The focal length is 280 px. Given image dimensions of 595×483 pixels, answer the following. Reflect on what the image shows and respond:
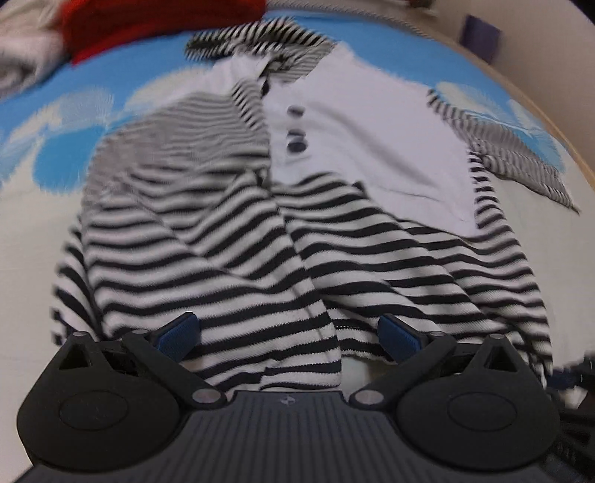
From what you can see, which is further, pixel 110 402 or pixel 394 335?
pixel 394 335

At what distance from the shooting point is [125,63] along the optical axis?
462 mm

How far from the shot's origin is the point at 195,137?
277mm

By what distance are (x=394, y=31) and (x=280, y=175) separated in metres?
1.077

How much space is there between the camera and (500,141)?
1.274ft

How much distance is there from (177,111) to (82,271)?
9.16 inches

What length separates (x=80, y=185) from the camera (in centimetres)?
26.4

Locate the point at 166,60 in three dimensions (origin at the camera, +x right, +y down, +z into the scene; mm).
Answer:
(-290, -425, 471)

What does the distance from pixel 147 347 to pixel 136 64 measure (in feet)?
2.193

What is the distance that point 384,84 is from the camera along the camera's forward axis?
42.7 centimetres

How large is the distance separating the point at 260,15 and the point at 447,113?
62.0cm

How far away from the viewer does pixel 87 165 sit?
0.925 ft

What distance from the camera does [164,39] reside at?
0.553 metres

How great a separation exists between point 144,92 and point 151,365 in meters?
0.498

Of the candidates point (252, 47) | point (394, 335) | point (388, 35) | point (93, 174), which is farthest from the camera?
point (388, 35)

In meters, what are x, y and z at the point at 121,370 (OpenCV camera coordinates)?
(-0.064, 0.045, 0.081)

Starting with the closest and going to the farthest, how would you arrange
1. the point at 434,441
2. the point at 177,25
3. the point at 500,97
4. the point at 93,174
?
the point at 434,441
the point at 93,174
the point at 177,25
the point at 500,97

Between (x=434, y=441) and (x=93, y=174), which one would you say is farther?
(x=93, y=174)

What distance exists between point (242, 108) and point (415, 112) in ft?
0.898

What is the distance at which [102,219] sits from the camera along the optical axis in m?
0.176

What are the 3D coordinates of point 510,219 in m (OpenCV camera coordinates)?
(0.317, -0.043, 0.317)

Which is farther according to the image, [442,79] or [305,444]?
[442,79]

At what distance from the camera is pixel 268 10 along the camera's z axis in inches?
30.16
